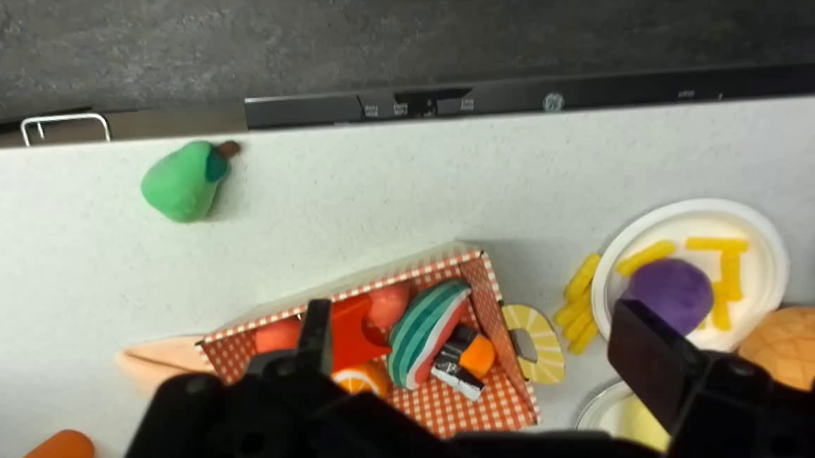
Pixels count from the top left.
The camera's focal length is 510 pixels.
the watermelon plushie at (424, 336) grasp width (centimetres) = 5
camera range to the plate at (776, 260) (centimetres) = 48
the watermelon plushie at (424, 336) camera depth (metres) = 0.48
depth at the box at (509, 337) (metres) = 0.44
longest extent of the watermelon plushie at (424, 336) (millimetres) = 123
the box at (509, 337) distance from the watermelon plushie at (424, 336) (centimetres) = 8
